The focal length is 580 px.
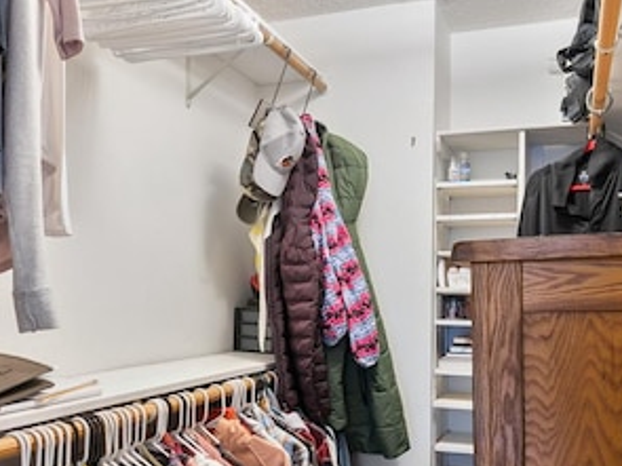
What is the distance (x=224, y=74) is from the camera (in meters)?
2.50

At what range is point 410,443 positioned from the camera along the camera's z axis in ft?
7.16

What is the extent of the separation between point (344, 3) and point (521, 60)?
0.81 m

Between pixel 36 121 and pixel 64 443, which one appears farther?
pixel 64 443

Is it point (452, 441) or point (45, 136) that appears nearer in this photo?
point (45, 136)

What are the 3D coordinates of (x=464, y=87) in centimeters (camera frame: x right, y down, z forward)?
(71, -65, 271)

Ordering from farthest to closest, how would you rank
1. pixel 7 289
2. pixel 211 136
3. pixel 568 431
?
pixel 211 136, pixel 7 289, pixel 568 431

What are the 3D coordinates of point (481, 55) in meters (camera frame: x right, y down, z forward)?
(0.78, -0.78, 2.68)

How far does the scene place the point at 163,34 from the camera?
1700 mm

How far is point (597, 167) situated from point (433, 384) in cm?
100

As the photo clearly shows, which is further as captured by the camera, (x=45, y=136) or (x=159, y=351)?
(x=159, y=351)

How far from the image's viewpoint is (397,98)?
2.46 meters

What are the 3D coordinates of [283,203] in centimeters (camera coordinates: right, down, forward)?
(-9, -9, 215)

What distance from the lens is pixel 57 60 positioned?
1.11 metres

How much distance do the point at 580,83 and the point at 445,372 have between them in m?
1.14

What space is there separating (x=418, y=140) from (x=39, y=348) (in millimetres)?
1580

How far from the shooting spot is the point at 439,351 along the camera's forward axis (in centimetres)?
238

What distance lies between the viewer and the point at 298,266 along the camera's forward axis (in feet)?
6.74

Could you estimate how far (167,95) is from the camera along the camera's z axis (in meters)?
2.16

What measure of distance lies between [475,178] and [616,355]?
197 cm

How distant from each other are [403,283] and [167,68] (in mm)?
1183

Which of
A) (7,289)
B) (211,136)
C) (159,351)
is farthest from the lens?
(211,136)

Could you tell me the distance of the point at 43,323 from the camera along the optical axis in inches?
36.7
